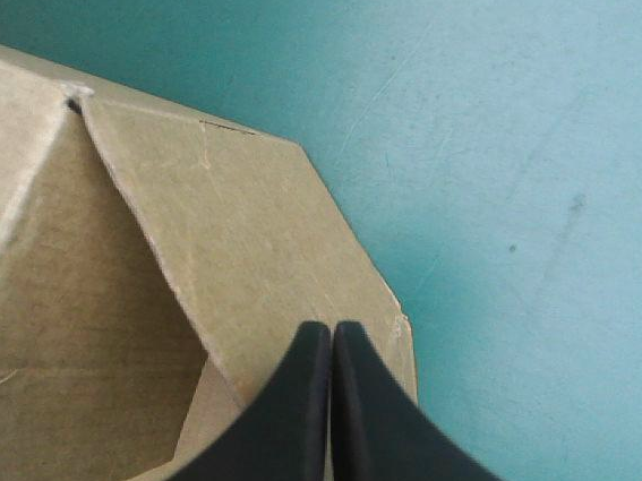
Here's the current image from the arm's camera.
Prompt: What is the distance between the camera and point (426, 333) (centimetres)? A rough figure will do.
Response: 29 cm

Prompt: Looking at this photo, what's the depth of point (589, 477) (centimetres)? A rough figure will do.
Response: 28 cm

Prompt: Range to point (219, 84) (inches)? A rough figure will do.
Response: 12 in

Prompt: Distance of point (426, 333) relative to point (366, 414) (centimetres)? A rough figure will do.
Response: 21 cm

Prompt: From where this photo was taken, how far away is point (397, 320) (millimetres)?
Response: 277 mm

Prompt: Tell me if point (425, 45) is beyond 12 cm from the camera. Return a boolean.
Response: true

